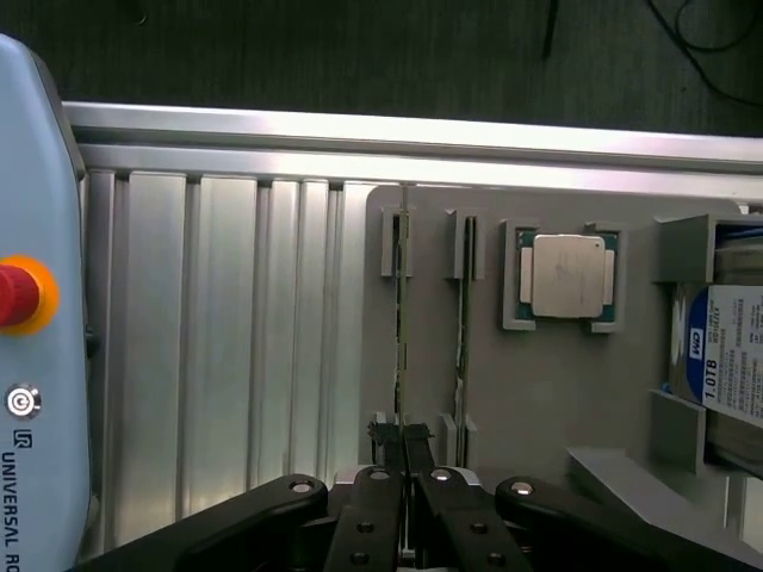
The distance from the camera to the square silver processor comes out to 0.243 m.
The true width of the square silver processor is 0.038 m.
